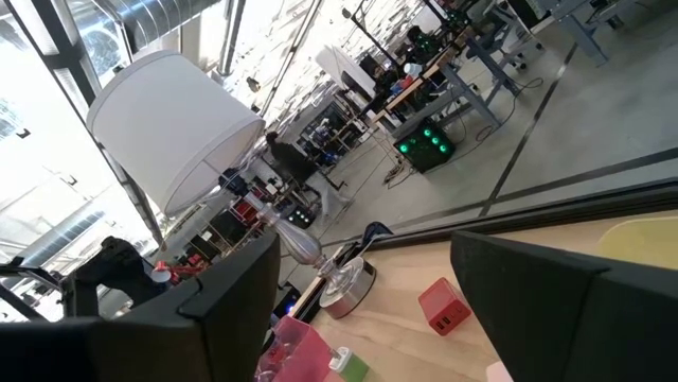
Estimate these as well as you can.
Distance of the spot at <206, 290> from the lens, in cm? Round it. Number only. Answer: 7
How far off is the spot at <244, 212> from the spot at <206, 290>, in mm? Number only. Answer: 4660
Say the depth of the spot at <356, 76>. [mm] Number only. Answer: 3301
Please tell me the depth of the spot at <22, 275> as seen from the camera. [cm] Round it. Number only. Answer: 215
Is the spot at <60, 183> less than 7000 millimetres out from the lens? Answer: yes
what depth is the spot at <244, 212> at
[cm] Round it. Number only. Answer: 455
